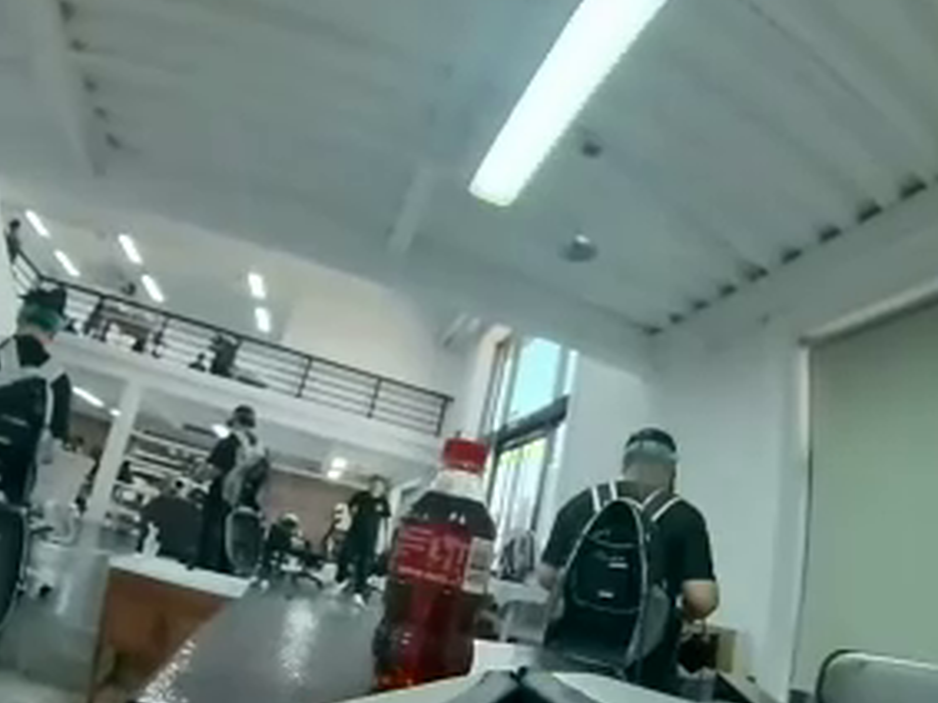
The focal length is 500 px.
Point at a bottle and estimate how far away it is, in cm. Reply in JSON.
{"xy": [435, 598], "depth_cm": 26.7}
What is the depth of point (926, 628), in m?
1.563
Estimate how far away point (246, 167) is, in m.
2.375
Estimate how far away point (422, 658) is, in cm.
26.1
